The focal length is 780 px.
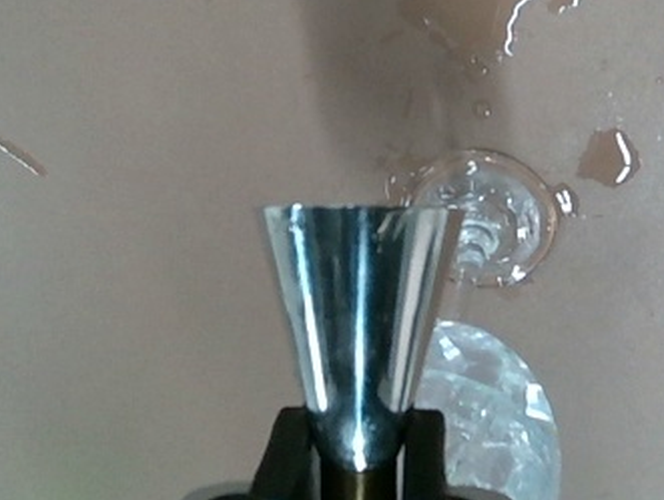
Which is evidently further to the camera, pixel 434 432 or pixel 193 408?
pixel 193 408

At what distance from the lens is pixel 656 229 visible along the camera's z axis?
0.325 m

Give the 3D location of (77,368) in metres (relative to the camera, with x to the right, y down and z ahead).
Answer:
(-0.147, 0.068, 0.475)

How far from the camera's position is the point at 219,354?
1.435 feet

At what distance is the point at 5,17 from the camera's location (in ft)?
1.175

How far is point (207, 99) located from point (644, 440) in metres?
0.274

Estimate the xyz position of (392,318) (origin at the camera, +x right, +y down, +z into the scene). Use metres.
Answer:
(0.011, 0.012, 0.136)

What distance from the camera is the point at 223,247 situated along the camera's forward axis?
0.397 meters

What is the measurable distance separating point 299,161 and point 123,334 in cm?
16.2

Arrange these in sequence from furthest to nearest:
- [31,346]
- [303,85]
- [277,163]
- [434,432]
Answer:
[31,346] > [277,163] > [303,85] > [434,432]

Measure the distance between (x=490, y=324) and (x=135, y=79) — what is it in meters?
0.202

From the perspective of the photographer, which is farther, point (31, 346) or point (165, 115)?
point (31, 346)

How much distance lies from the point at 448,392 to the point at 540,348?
0.149m

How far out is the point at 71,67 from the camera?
1.191 feet

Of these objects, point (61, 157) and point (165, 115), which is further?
point (61, 157)

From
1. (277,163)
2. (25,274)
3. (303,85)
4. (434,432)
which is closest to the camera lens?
(434,432)

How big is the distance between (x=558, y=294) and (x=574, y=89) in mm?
102

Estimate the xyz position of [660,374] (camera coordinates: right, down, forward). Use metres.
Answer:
(0.158, 0.060, 0.365)

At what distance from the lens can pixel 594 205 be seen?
0.328 m

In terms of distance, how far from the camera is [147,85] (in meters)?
0.357

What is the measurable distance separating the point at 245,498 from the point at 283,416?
34mm

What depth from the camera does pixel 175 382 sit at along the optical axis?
46.0 centimetres

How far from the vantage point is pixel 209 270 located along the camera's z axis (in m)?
0.407
